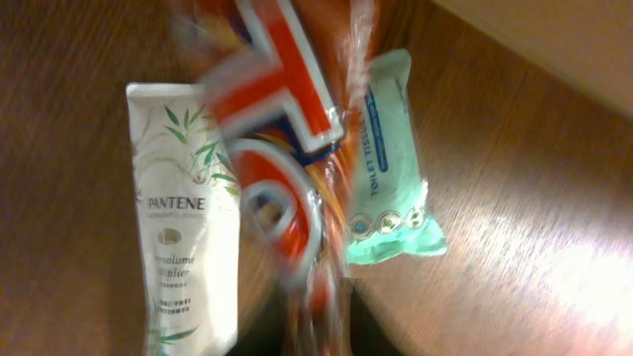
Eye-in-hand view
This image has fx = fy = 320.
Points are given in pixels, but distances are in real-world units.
<question>From point (40,130), how far is point (32,44)?</question>
<answer>Straight line: 0.050 m.</answer>
<question>distance camera point (40,130)</question>
<answer>It's about 0.184 m away.</answer>
<question>Give me the depth of point (26,170).</question>
<answer>Roughly 0.183 m.</answer>
<question>How much more distant than point (173,198) is point (598,270)?</question>
<answer>Roughly 0.067 m farther from the camera.</answer>
<question>What distance is point (32,44) from the camera at?</question>
<answer>I'd estimate 0.183 m.</answer>
<question>how far is it point (189,326) to point (598,270)</question>
<answer>Somewhere around 0.309 m.</answer>
<question>What depth does the camera see point (153,144) at?</question>
<answer>Somewhere near 0.185 m.</answer>
